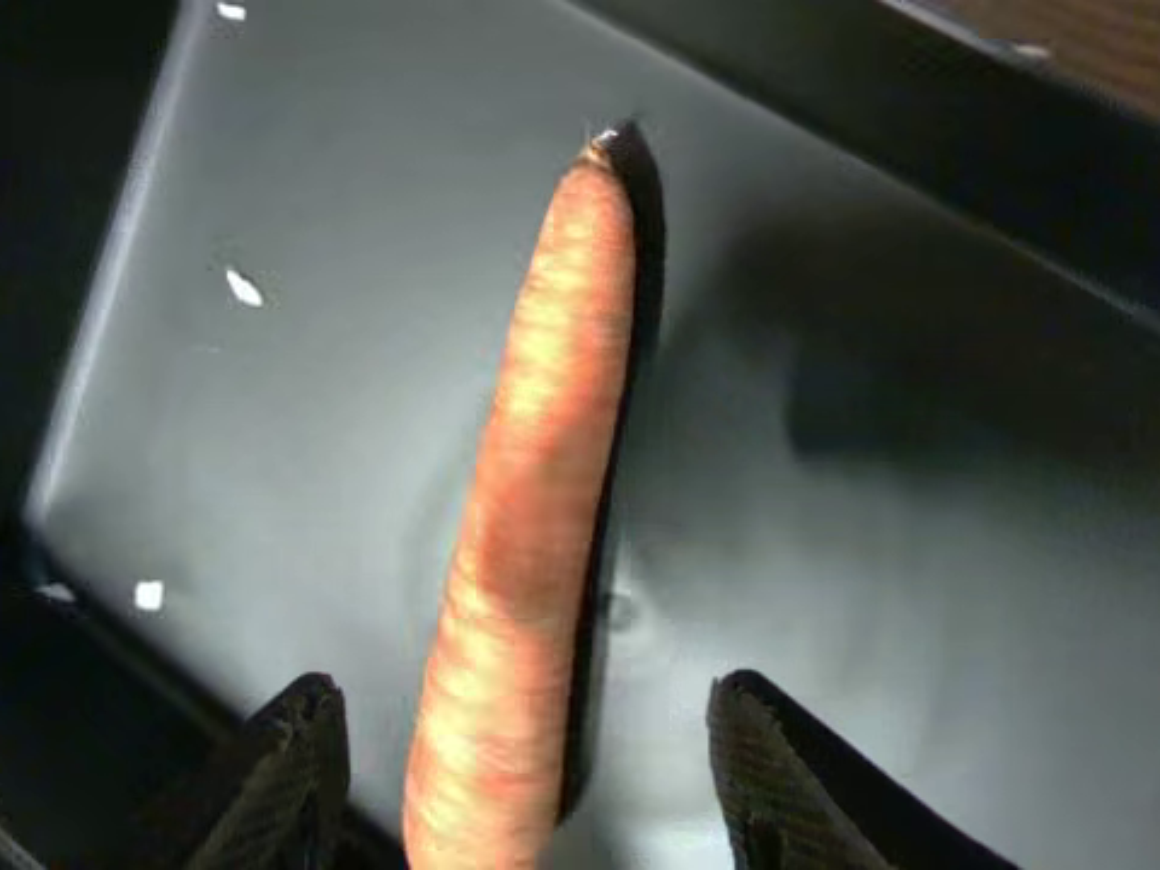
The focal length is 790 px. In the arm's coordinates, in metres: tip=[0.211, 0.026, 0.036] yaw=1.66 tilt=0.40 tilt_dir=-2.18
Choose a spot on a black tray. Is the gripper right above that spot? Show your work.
Black tray: pixel (953, 494)
Going straight down, the gripper lands at: (586, 596)
Gap right in the picture ≈ 0.054 m
Gap up in the picture ≈ 0.021 m
Picture right, in the arm's axes = (cos(yaw), sin(yaw)) = (cos(1.66), sin(1.66)) = (-0.089, 0.996)
Picture up, in the arm's axes = (-sin(yaw), cos(yaw)) = (-0.996, -0.089)
Move = gap right · picture right + gap up · picture up = 0.054 · (-0.089, 0.996) + 0.021 · (-0.996, -0.089) = (-0.026, 0.052) m
New position = tip + move = (0.211, 0.026) + (-0.026, 0.052) = (0.185, 0.078) m
Length of the move = √((-0.026)² + 0.052²) = 0.058 m
Lined up (within 0.02 m)? 0.058 ≥ 0.02, so no
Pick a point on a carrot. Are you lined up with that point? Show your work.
Carrot: pixel (484, 762)
Going straight down, the gripper lands at: (586, 596)
Gap right in the picture ≈ -0.015 m
Gap up in the picture ≈ -0.028 m
Picture right, in the arm's axes = (cos(yaw), sin(yaw)) = (cos(1.66), sin(1.66)) = (-0.089, 0.996)
Picture up, in the arm's axes = (-sin(yaw), cos(yaw)) = (-0.996, -0.089)
Move = gap right · picture right + gap up · picture up = -0.015 · (-0.089, 0.996) + (-0.028) · (-0.996, -0.089) = (0.029, -0.012) m
New position = tip + move = (0.211, 0.026) + (0.029, -0.012) = (0.240, 0.014) m
Length of the move = √(0.029² + (-0.012)²) = 0.031 m
Lined up (within 0.02 m)? 0.031 ≥ 0.02, so no
